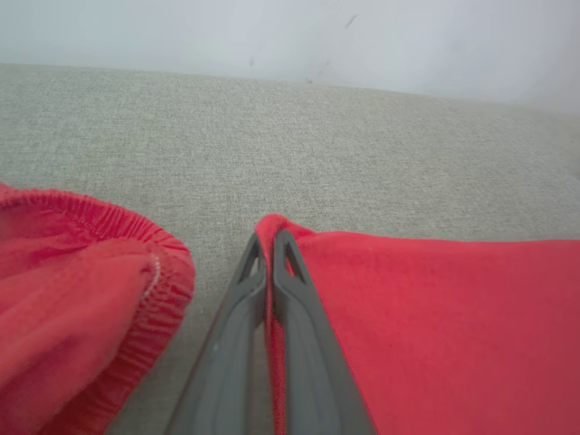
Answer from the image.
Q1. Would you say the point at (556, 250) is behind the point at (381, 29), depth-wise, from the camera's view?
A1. No.

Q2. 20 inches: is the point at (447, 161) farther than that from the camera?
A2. No.

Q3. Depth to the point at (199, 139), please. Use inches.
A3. 6.3 inches.

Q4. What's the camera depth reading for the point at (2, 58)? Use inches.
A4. 11.4 inches.

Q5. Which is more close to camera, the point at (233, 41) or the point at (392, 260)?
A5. The point at (392, 260).

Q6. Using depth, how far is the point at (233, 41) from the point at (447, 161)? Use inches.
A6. 11.2 inches.

